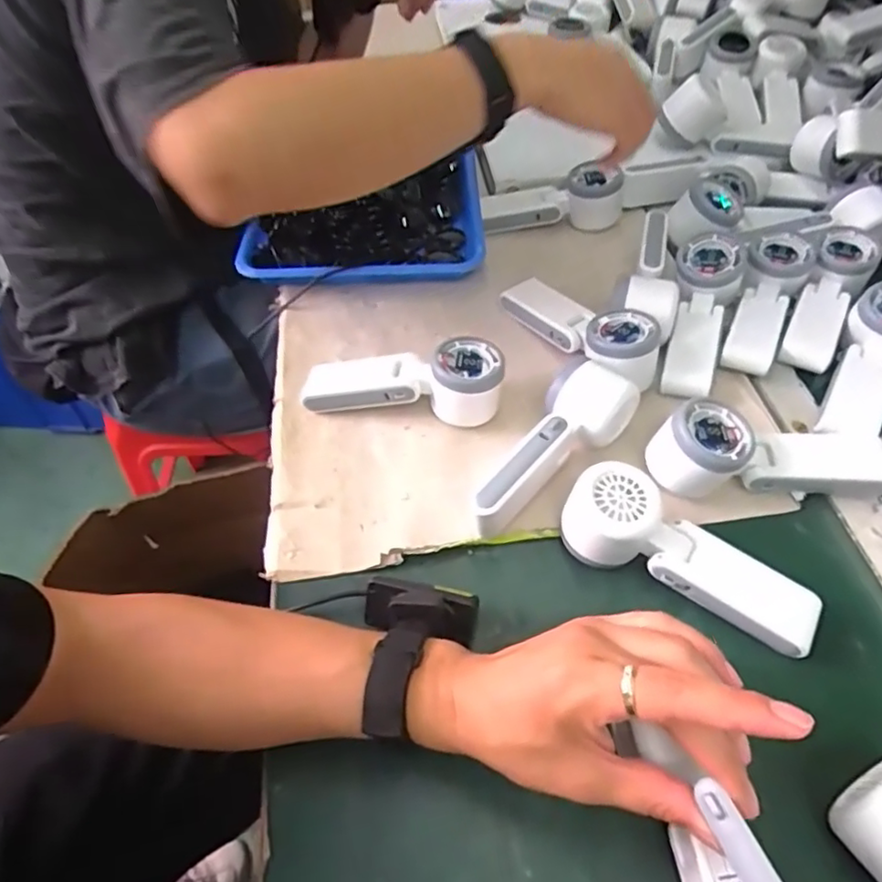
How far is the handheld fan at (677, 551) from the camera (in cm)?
39.5
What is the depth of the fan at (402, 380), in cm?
50.4
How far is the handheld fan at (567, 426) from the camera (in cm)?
45.6
